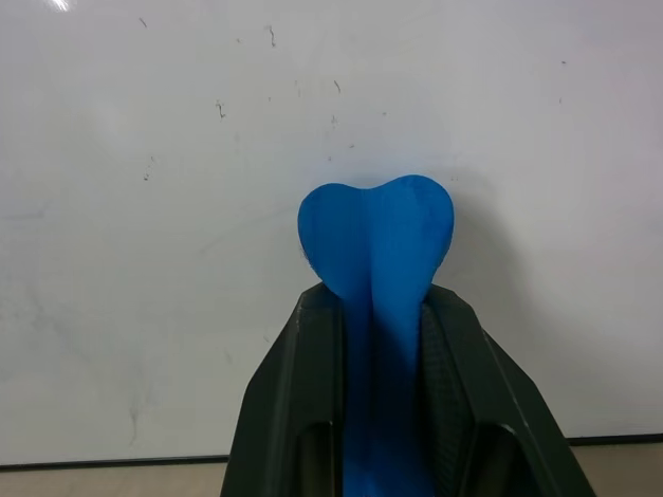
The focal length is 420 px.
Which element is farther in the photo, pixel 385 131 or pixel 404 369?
pixel 385 131

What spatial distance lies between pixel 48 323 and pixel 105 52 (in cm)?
9.3

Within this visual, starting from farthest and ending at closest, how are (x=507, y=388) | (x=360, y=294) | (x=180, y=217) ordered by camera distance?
(x=180, y=217), (x=360, y=294), (x=507, y=388)

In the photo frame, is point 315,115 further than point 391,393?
Yes

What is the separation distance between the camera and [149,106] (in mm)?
100

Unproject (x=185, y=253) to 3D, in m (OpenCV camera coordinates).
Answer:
(-0.042, 0.001, 0.120)

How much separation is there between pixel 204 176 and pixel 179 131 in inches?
0.49

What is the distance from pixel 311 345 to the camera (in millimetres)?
68

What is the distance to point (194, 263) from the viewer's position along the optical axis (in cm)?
12.2

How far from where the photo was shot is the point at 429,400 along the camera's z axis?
0.073 m

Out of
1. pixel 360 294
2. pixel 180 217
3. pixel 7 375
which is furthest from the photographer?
pixel 7 375

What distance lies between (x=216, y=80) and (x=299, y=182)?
31 millimetres

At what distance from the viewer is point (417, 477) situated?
0.260 ft

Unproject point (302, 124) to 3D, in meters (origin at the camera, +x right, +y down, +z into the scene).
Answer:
(-0.007, -0.030, 0.101)

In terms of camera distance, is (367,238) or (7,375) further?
(7,375)

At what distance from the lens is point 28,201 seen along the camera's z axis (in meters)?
0.113

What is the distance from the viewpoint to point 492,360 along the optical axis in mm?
67

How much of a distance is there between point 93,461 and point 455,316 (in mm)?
179

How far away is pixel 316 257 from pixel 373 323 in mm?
18

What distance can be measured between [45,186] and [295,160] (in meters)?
0.068

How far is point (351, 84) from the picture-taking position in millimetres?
97

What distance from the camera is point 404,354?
0.264ft

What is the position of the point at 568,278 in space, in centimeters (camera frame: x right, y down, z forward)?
(6.8, 0.9, 12.0)
